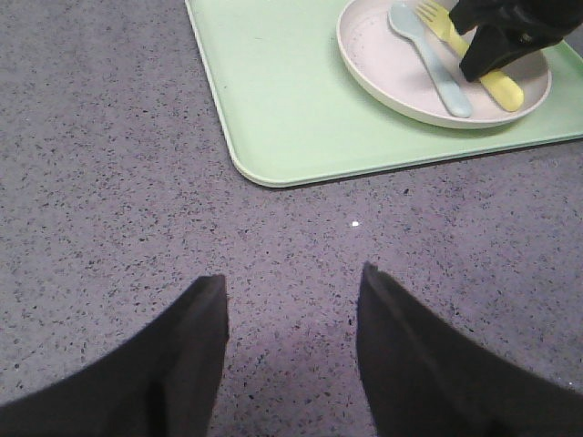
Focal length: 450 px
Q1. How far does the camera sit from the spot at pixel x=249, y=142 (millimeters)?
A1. 350 mm

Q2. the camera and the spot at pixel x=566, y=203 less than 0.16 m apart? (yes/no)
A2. no

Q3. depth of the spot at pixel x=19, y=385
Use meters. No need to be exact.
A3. 0.23 m

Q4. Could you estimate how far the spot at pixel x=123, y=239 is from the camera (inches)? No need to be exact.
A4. 11 in

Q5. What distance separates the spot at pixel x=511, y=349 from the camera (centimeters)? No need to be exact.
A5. 28 cm

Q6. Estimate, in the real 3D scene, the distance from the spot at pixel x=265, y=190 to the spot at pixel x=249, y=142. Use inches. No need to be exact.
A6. 2 in

